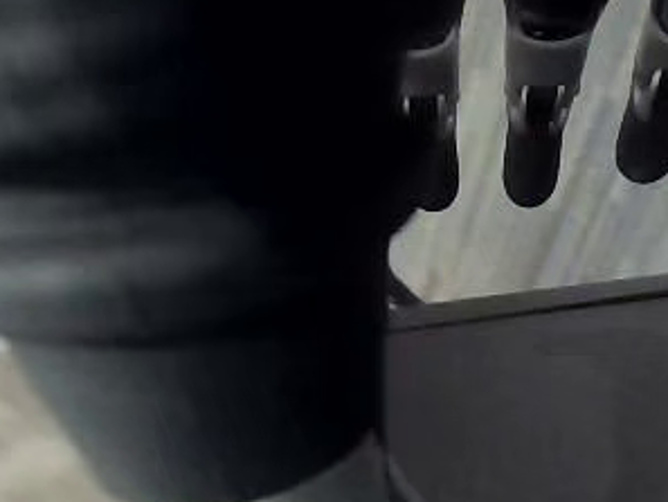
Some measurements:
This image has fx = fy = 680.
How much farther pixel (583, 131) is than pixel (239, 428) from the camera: seven hundred seventy-one millimetres.
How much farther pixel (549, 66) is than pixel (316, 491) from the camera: eighty-nine millimetres.
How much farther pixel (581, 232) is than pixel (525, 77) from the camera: six hundred seventy-four millimetres.
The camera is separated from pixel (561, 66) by one hundred fifty-seven millimetres.
